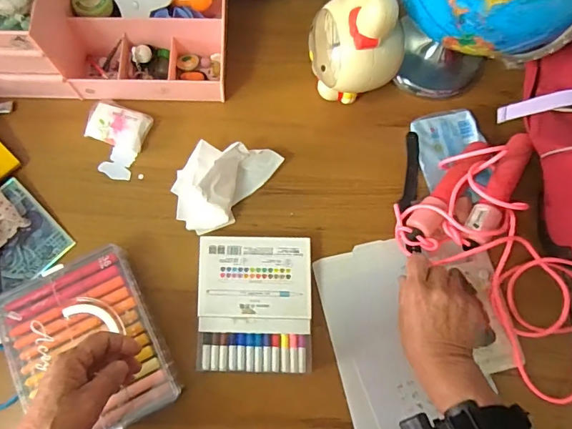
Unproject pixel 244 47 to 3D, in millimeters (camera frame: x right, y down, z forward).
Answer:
(-67, -256, 656)

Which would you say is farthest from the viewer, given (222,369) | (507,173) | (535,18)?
(507,173)

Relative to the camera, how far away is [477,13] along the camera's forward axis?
44.7cm

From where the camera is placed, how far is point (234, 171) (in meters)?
0.589

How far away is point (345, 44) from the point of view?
53.3 centimetres

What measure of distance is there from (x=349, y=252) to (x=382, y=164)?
0.438 feet

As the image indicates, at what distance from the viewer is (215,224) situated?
1.866ft

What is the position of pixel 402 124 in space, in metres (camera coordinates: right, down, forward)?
(0.162, -0.130, 0.644)

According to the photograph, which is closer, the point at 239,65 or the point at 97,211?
the point at 97,211

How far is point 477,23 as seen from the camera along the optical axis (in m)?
0.457

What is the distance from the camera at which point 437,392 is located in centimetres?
46.4

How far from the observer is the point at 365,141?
2.092 feet

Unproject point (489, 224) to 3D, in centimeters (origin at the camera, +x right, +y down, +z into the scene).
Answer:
(24.8, 1.1, 58.1)

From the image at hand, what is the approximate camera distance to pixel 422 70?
657 millimetres

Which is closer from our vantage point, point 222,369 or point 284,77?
point 222,369

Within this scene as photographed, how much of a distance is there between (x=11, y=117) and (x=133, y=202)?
0.237 m

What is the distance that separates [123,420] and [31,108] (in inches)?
18.16

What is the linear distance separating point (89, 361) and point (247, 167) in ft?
1.045

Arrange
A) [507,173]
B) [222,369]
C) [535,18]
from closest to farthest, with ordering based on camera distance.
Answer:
[535,18] < [222,369] < [507,173]

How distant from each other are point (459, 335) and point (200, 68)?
19.01 inches

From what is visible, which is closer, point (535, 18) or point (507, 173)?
point (535, 18)

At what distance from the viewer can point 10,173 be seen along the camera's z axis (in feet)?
1.899

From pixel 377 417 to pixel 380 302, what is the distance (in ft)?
0.442
